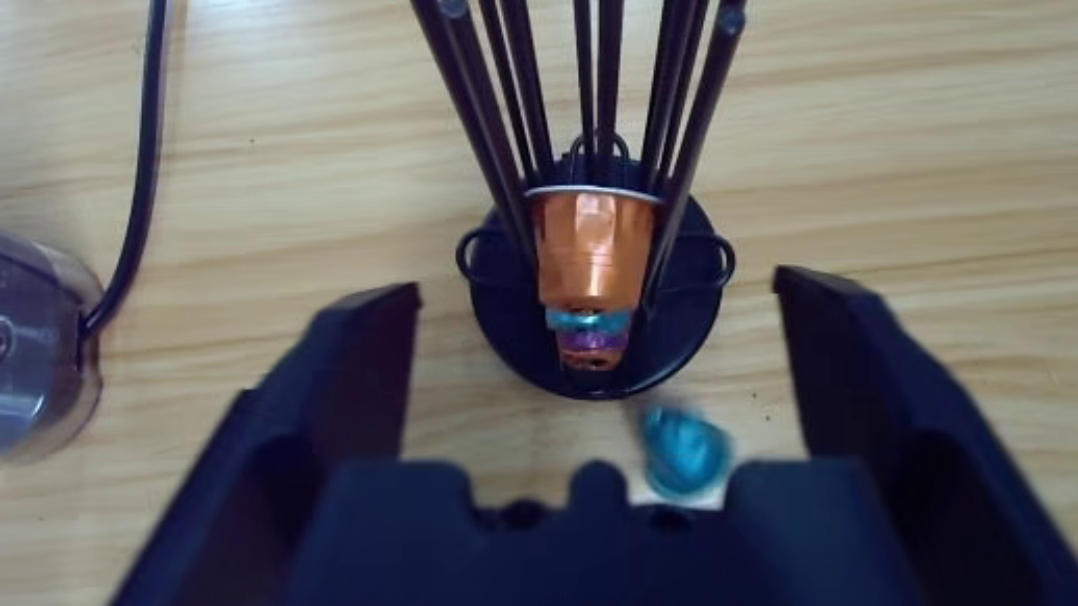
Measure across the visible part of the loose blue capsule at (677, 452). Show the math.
Real size ≈ 3.5 cm
Endpoints: (646, 452), (731, 452)
Size in the image = 731 − 646 = 85 px
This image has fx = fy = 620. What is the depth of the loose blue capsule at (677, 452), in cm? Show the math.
Distance from the camera = focal length × real size ÷ size in the image = 620 × 3.5 ÷ 85 = 25.5 cm
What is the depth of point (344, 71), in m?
0.296
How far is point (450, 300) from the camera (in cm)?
27.3
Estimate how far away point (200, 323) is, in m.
0.269
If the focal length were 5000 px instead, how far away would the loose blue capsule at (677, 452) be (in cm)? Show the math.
Distance from the camera = focal length × real size ÷ size in the image = 5000 × 3.5 ÷ 85 = 205.9 cm
